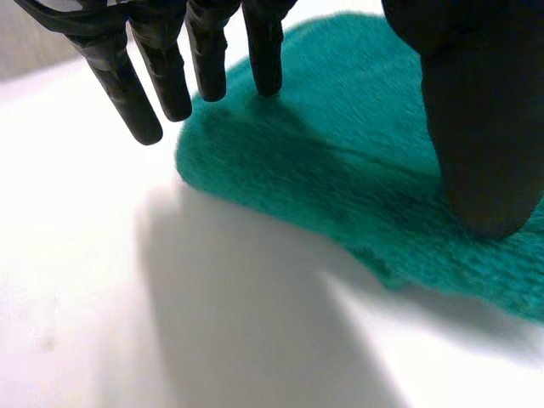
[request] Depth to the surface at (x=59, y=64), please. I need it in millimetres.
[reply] 567 millimetres
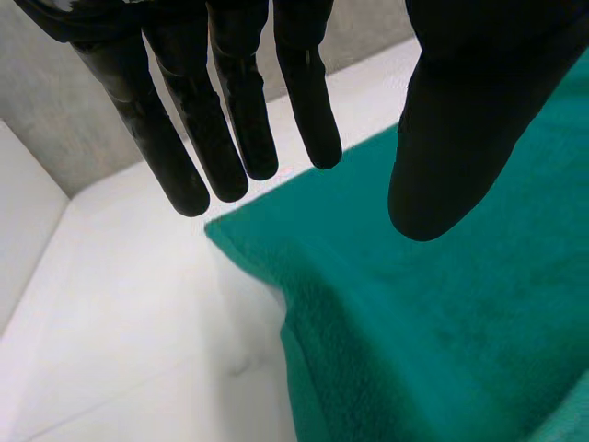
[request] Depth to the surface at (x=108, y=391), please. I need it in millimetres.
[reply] 272 millimetres
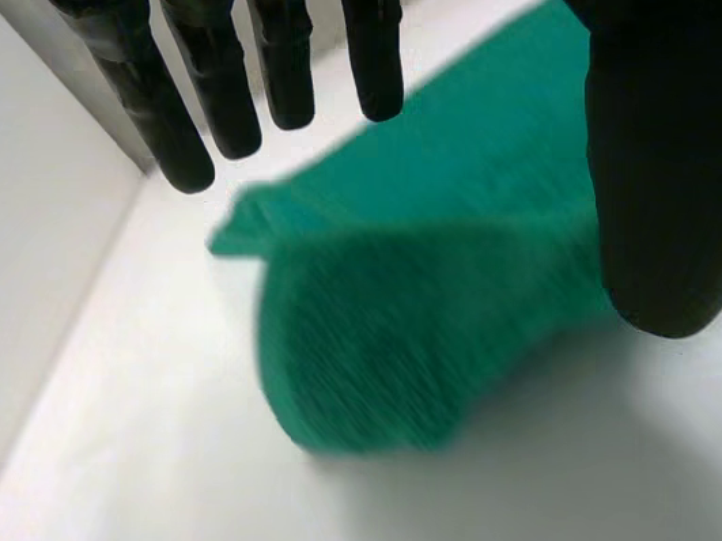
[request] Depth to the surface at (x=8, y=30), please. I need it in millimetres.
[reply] 617 millimetres
